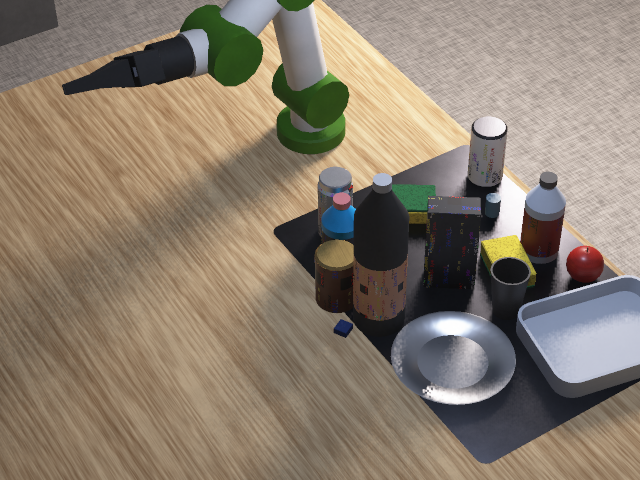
Question: How long would a straight line from the cylinder at x=492, y=205 to point x=348, y=83 be?
Answer: approximately 0.48 metres

Question: How long would a straight line from the bottle at x=380, y=260 to the block at x=343, y=328 be?
Answer: approximately 0.18 metres

Question: How long would a straight line from the can at x=334, y=276 to point x=231, y=347 be?
Answer: approximately 0.21 metres

